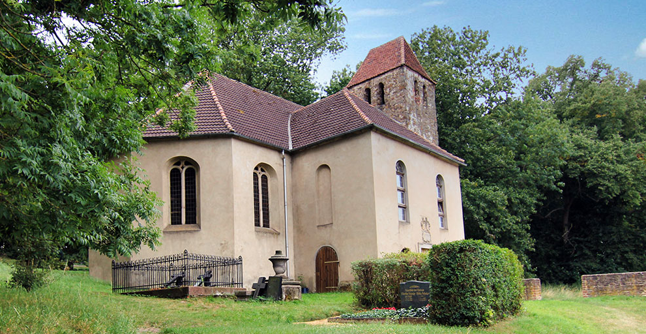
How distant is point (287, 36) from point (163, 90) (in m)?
27.4

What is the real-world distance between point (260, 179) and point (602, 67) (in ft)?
123

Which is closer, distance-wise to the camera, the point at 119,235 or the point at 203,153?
the point at 119,235

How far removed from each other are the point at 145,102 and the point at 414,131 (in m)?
17.8

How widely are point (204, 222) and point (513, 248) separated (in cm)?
1900

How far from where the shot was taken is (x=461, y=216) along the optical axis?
89.9ft

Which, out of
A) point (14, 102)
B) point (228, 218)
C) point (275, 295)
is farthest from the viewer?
point (228, 218)

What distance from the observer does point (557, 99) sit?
4657cm

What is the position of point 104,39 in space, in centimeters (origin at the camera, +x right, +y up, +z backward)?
(-352, 206, -935)

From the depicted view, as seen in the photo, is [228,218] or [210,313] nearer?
[210,313]

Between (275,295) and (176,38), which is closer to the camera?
(176,38)

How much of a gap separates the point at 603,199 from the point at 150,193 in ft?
112

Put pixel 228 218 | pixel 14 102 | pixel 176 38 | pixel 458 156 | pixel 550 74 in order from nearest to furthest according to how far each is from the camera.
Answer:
pixel 14 102 → pixel 176 38 → pixel 228 218 → pixel 458 156 → pixel 550 74

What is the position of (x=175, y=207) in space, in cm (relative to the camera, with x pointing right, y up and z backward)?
(-564, -153, -2189)

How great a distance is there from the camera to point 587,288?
2298cm

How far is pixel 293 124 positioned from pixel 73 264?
17.1 metres

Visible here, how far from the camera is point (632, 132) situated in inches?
1660

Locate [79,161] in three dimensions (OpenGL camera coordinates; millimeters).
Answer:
(-3338, 74, -7926)

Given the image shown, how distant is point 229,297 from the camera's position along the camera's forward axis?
16.9 m

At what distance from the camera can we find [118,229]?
10.1 m

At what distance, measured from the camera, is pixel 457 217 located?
2715 centimetres

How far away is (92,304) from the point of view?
9517 millimetres

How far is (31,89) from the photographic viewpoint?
24.0 ft
